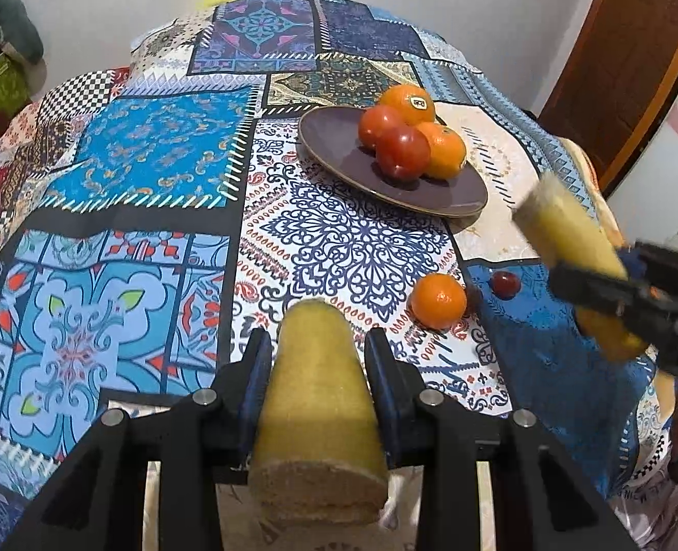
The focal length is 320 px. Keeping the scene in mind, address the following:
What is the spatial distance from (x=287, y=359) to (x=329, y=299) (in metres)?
0.087

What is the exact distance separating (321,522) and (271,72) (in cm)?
49.7

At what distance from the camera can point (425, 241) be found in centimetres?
23.6

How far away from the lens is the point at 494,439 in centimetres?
6.7

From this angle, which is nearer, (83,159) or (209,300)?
(209,300)

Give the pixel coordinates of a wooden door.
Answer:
[628, 53]

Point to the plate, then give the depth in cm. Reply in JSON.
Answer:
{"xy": [335, 167], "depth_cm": 23.7}

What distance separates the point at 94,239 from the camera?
180 millimetres

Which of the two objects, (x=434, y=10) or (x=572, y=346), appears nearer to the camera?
(x=572, y=346)

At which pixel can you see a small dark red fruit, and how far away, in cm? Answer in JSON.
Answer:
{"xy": [505, 283], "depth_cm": 22.0}

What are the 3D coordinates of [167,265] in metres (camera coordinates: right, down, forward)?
(-0.108, -0.005, 0.179)

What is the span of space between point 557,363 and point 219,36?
0.615 meters

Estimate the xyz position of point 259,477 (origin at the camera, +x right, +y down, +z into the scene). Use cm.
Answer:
(-1.8, 4.9, 6.4)

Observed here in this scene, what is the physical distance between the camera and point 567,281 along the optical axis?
0.114m

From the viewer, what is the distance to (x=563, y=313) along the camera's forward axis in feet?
0.753

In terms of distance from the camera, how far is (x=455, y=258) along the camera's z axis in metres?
0.238

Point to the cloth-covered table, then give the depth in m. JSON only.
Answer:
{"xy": [155, 161], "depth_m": 0.233}

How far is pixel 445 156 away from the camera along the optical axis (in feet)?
0.877

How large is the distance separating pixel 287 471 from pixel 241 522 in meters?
0.077

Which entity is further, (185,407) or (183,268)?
(183,268)

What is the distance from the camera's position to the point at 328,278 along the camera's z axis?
7.83 inches
